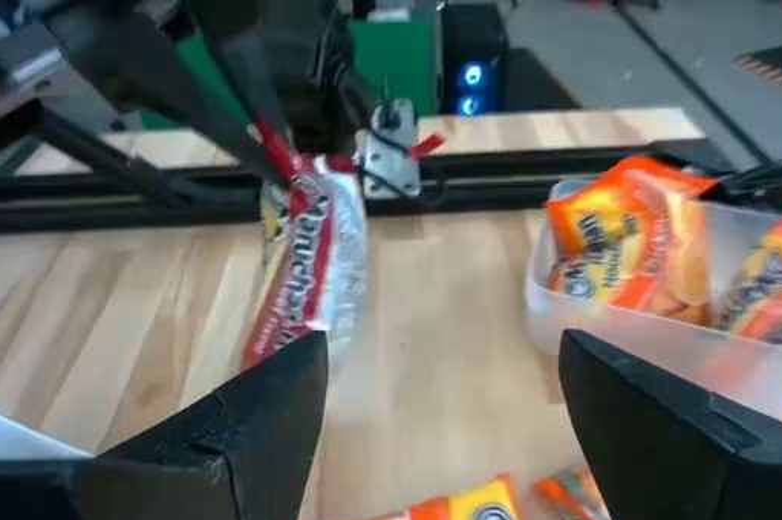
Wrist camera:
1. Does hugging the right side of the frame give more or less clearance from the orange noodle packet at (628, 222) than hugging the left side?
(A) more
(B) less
B
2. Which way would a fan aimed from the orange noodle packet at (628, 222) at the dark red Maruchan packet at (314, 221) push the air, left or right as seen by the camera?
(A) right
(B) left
B
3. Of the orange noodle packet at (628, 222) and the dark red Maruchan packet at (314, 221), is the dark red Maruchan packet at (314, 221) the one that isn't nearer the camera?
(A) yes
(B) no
B
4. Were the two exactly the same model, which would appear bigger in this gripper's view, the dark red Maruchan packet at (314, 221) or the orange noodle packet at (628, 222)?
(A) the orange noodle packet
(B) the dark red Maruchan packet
B
